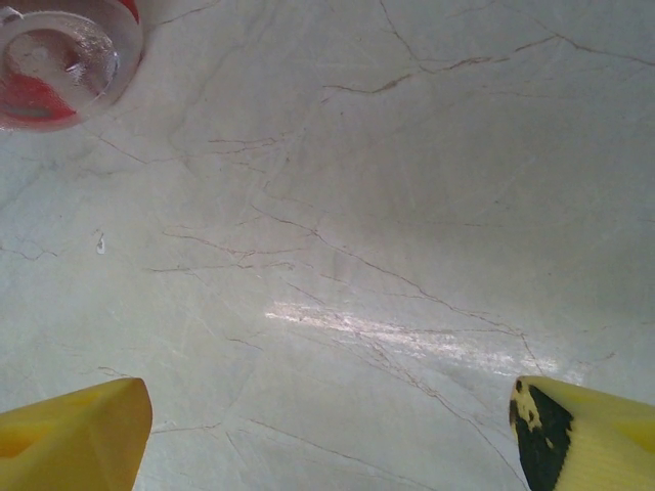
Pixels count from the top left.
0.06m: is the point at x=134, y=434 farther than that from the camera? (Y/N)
Y

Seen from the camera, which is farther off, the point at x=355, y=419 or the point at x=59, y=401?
the point at x=355, y=419

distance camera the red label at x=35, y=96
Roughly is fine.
about 0.15m

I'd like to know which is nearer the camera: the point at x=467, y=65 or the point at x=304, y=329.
the point at x=467, y=65

